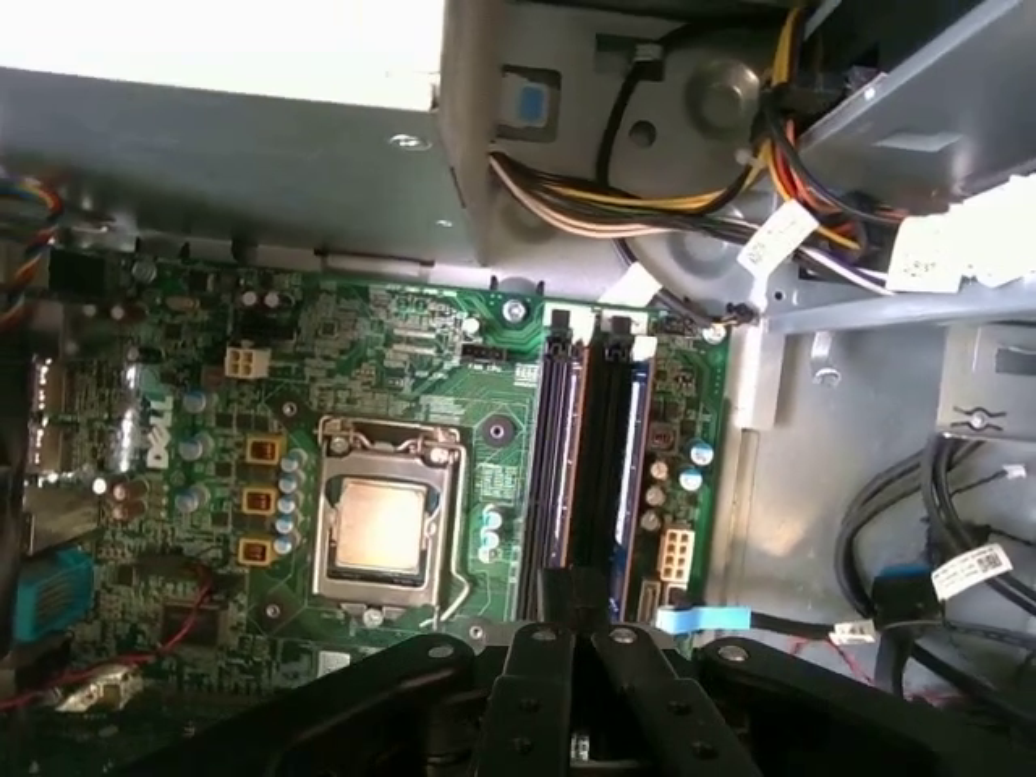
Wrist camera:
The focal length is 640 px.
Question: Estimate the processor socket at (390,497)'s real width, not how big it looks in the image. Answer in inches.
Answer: 2.0 inches

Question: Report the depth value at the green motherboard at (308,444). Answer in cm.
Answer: 23.0 centimeters

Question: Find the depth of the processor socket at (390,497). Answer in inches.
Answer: 8.9 inches

